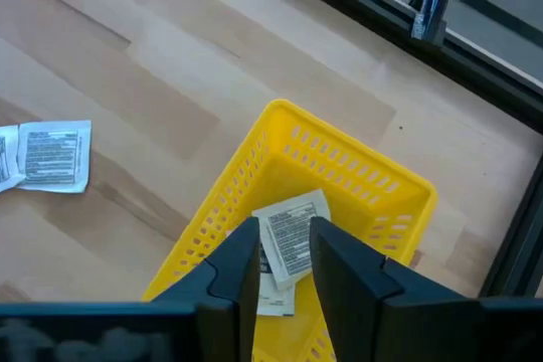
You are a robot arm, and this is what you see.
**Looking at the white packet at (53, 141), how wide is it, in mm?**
About 50 millimetres

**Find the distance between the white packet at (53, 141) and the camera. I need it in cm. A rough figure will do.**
About 24 centimetres

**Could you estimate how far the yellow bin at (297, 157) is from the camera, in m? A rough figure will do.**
About 0.23 metres

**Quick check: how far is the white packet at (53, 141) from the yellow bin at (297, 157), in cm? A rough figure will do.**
About 18 centimetres

